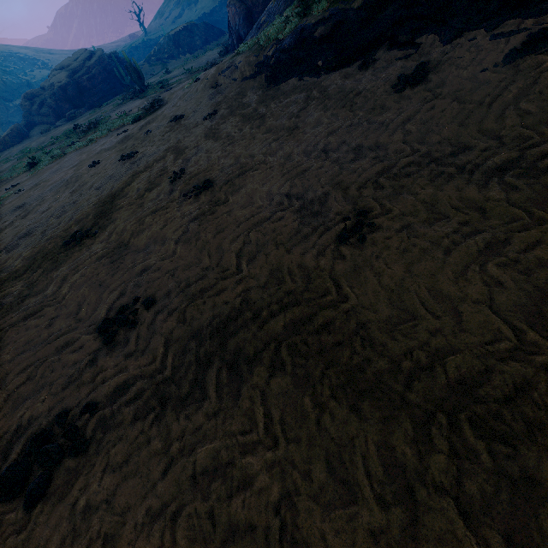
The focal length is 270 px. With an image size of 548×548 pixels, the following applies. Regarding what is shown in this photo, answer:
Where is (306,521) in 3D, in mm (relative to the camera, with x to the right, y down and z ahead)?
(201, 1513, 1672)

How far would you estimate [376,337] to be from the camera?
2332 mm

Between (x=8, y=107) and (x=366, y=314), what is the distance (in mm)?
76270

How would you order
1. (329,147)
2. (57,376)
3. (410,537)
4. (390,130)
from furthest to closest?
(329,147) > (390,130) > (57,376) > (410,537)

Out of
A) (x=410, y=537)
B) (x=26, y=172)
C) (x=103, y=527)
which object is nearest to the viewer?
(x=410, y=537)

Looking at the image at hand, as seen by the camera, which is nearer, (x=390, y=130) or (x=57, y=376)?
(x=57, y=376)

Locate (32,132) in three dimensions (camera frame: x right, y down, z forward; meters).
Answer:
(-27.79, -16.28, 31.48)

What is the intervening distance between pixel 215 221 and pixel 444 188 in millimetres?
3294

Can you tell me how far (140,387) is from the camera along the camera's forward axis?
8.96 feet

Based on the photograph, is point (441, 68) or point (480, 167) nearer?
point (480, 167)

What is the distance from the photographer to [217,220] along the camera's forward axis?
456 centimetres

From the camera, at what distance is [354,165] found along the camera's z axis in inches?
171

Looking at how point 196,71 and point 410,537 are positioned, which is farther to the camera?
point 196,71

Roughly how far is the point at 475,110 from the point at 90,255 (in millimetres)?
6843

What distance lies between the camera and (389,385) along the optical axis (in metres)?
2.05

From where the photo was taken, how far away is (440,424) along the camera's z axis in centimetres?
179

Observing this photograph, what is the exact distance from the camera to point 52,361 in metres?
3.44

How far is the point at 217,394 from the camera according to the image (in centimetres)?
245

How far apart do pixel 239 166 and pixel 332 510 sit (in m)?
5.75

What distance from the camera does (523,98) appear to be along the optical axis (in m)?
3.65

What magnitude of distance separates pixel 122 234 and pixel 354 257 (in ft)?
15.4

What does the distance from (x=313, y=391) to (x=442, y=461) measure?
91 cm

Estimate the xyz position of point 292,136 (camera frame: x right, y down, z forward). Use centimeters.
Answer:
(40, -301, 600)
